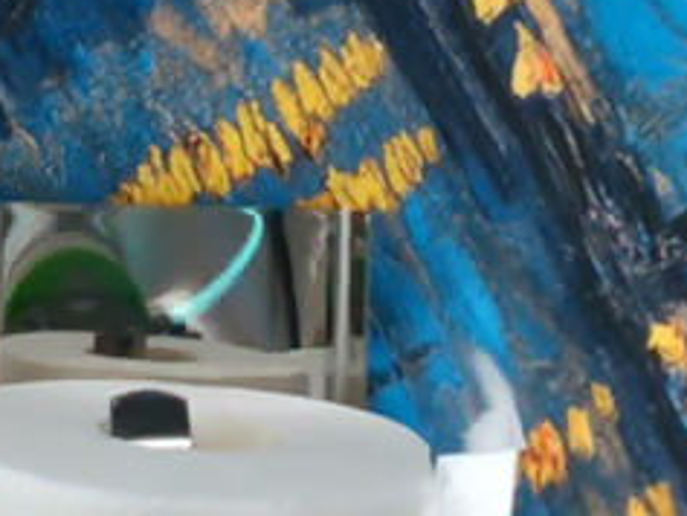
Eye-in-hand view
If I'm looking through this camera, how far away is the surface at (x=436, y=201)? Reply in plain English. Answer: The camera is separated from the surface at (x=436, y=201) by 362 mm.
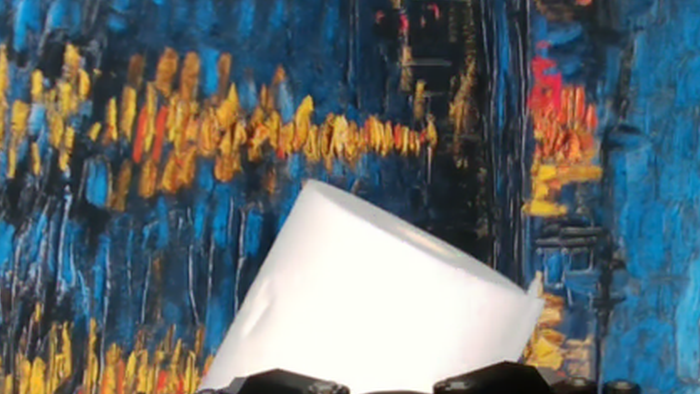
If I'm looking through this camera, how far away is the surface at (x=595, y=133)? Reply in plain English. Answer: The camera is separated from the surface at (x=595, y=133) by 387 mm.
